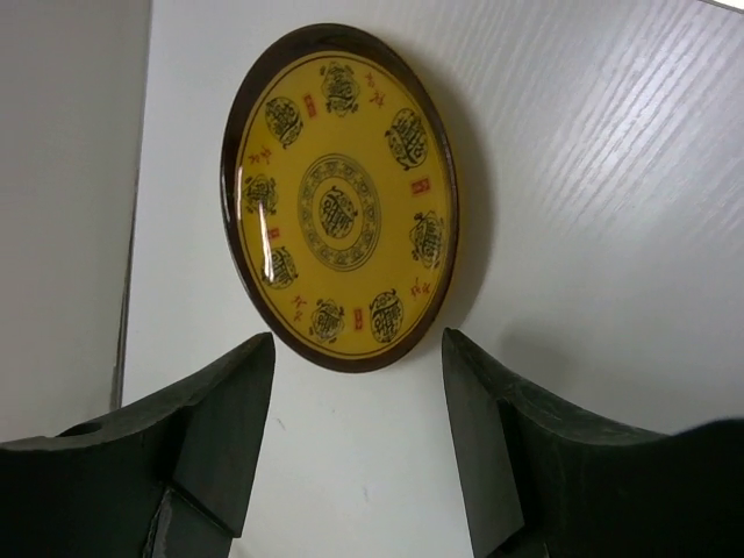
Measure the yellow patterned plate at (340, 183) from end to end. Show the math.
Physical size ≈ 14.8 cm
Edges: (340, 26), (340, 370)
Size in the image = 370 - 26 = 344 px
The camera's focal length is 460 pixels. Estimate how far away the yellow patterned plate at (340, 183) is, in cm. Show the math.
Distance = focal length * physical size / size in the image = 460 * 14.8 / 344 = 19.8 cm
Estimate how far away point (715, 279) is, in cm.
12.8
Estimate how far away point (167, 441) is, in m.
0.072
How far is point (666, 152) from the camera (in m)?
0.130
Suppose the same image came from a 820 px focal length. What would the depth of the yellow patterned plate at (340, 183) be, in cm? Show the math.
Distance = focal length * physical size / size in the image = 820 * 14.8 / 344 = 35.3 cm
